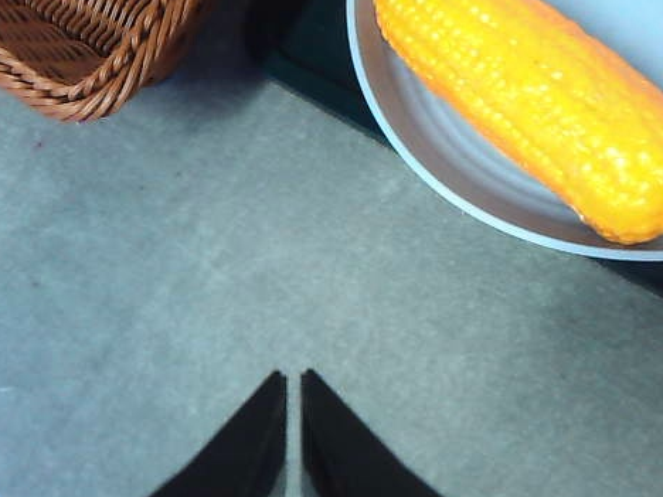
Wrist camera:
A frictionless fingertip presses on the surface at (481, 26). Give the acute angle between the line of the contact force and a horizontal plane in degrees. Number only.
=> 85
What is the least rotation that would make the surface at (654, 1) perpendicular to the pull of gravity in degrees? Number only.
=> 1
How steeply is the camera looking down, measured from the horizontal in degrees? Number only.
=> 73
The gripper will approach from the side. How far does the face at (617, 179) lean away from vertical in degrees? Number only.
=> 72
